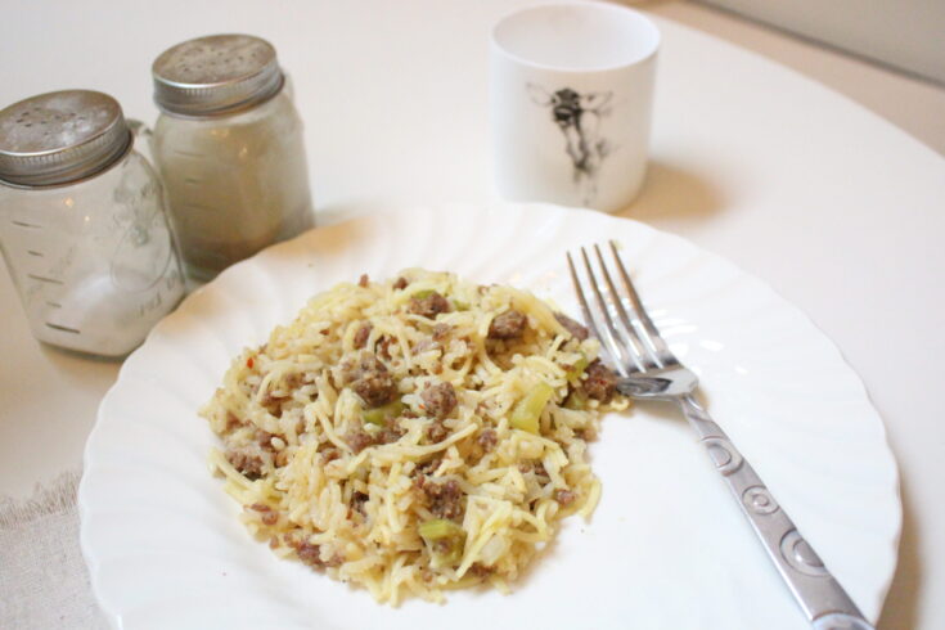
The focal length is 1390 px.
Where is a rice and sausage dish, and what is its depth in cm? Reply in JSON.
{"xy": [413, 431], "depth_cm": 44.2}
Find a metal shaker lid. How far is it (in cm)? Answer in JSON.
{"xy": [216, 75], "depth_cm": 49.4}
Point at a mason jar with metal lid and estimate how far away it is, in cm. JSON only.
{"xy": [229, 151], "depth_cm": 50.3}
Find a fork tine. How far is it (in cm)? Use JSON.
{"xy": [626, 320], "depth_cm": 49.5}
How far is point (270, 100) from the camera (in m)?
0.509
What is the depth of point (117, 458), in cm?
43.8
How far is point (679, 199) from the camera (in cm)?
58.1
